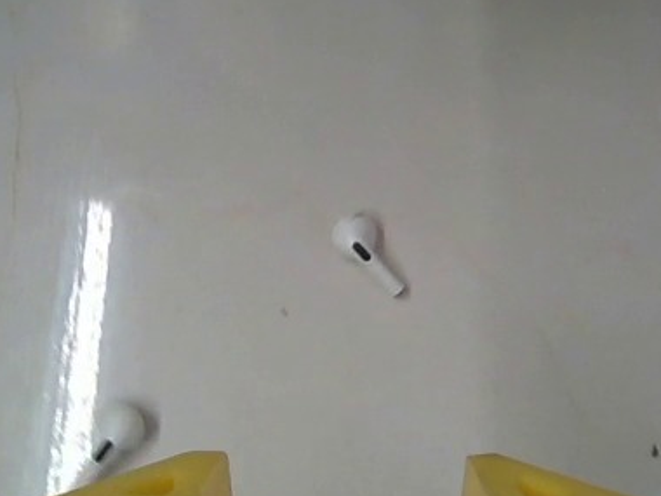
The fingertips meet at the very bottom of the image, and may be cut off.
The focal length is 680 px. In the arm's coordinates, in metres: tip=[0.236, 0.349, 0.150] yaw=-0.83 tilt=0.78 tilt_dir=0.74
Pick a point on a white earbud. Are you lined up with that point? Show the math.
White earbud: pixel (359, 232)
Spot straight below the gripper: (344, 474)
Gap right in the image ~ 0.006 m
Gap up in the image ~ 0.082 m
Image right, in the arm's axes = (cos(yaw), sin(yaw)) = (cos(-0.83), sin(-0.83)) = (0.675, -0.738)
Image up, in the arm's axes = (-sin(yaw), cos(yaw)) = (0.738, 0.675)
Move = gap right * image right + gap up * image up = 0.006 * (0.675, -0.738) + 0.082 * (0.738, 0.675) = (0.065, 0.051) m
New position = tip + move = (0.236, 0.349) + (0.065, 0.051) = (0.301, 0.400) m
Length of the move = sqrt(0.065**2 + 0.051**2) = 0.083 m
Lined up (within 0.02 m)? 0.083 >= 0.02, so no
